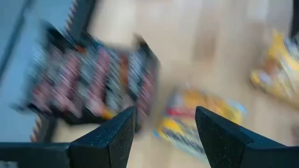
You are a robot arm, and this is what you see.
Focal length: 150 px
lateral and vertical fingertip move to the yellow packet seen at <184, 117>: right 5 cm; down 9 cm
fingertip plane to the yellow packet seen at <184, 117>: 14 cm
